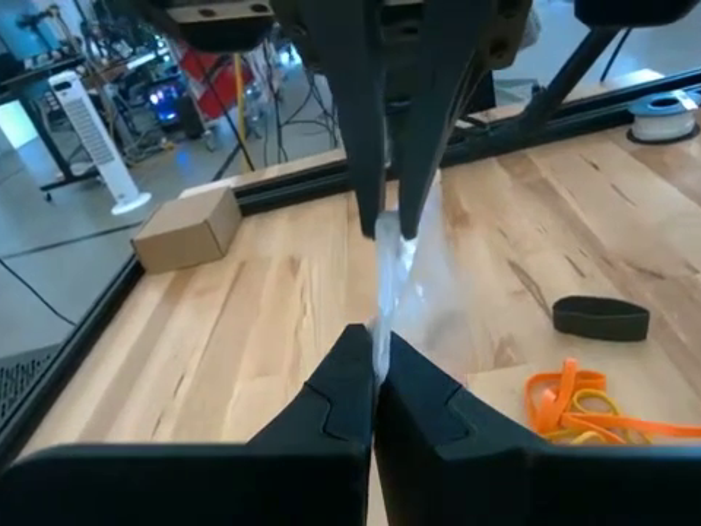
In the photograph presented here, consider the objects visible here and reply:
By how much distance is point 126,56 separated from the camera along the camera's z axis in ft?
12.27

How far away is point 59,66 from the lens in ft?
10.59

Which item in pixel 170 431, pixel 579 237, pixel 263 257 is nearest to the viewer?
pixel 170 431

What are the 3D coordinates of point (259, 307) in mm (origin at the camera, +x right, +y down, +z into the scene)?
(-89, 43, 456)

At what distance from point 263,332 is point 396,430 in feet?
1.17

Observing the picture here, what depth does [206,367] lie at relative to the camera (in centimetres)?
40.1

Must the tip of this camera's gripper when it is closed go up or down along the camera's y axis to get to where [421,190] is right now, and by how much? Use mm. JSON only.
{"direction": "up", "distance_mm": 42}

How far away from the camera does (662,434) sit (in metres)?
0.25

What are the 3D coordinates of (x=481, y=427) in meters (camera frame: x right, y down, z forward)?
(0.017, 0.021, 0.062)

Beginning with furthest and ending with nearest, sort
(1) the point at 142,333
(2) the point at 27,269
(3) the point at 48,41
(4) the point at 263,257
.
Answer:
(3) the point at 48,41
(2) the point at 27,269
(4) the point at 263,257
(1) the point at 142,333

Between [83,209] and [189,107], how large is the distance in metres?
1.14

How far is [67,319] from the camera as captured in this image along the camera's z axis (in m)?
2.10

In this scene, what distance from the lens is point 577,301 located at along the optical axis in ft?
1.08

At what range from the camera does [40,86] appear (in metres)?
3.33

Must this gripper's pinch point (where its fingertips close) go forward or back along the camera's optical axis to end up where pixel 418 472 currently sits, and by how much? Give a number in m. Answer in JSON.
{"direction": "back", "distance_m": 0.042}

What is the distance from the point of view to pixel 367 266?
466 mm

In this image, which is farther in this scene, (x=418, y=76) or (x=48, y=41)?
(x=48, y=41)

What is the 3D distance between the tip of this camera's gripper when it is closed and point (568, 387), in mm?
213

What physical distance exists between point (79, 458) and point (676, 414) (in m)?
0.31

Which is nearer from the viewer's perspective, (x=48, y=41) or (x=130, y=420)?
(x=130, y=420)

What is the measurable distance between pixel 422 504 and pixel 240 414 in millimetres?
303

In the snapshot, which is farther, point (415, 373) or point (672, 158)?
point (672, 158)

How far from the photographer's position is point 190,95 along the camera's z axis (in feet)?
11.97

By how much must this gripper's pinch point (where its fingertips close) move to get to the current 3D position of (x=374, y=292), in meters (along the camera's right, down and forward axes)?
(0.016, 0.007, 0.318)

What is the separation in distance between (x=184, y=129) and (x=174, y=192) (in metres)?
0.94

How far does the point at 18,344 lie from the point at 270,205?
6.651 feet

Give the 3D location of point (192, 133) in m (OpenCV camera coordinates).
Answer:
(-1.305, -1.063, 3.844)
